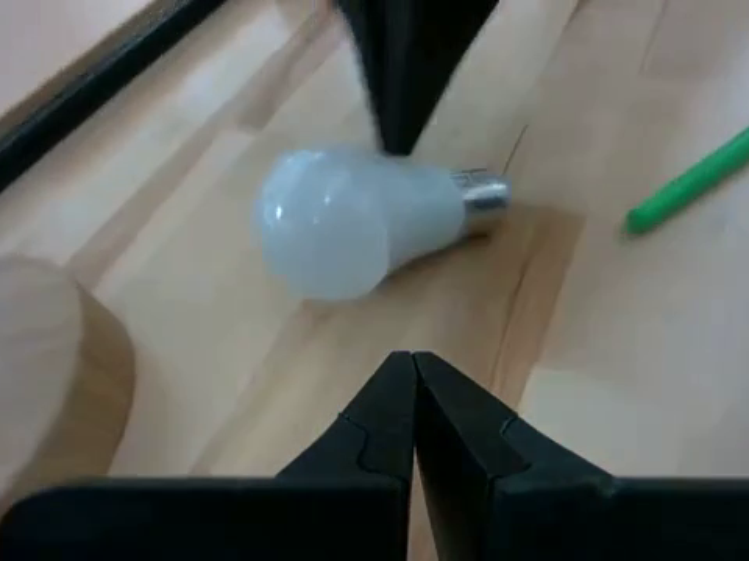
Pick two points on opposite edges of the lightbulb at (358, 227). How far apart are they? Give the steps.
Physical size ≈ 6.9 cm
Edges: (254, 210), (450, 243)
Size in pixels = √((450 - 254)² + (243 - 210)²) = 199 px
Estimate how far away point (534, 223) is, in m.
0.198
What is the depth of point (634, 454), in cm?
13.9
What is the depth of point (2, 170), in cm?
31.8
